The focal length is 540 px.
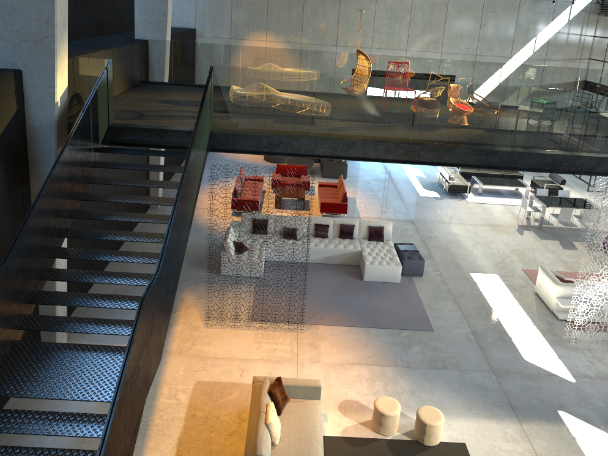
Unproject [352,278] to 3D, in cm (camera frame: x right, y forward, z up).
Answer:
(111, 1274, -115)

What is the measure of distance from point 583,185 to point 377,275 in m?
12.6

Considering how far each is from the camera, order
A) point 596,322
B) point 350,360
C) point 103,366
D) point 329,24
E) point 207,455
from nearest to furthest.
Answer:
point 103,366 < point 207,455 < point 350,360 < point 596,322 < point 329,24

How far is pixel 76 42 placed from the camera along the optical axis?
39.0 feet

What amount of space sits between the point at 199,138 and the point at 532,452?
22.0 ft

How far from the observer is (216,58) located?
29069mm

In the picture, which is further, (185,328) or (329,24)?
(329,24)

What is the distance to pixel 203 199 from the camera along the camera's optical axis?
1673 cm

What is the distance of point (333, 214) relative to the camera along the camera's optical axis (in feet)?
52.6

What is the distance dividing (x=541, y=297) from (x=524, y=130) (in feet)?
12.5

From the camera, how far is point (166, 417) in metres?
8.45

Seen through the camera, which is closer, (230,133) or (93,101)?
(93,101)

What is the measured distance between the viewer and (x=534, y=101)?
12.0m

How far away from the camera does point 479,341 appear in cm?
1084

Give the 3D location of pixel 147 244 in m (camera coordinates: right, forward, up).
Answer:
(-3.94, 13.64, -0.40)

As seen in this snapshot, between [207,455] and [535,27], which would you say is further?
[535,27]

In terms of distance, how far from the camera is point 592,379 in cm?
1000

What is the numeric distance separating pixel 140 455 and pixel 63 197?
368cm

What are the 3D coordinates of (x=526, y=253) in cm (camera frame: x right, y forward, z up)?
(600, 1472, -67)

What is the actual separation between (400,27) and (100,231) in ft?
53.3

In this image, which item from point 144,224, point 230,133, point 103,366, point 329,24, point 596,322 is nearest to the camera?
point 103,366

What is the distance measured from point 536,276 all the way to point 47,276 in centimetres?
1108

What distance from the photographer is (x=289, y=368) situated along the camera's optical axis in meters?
9.68
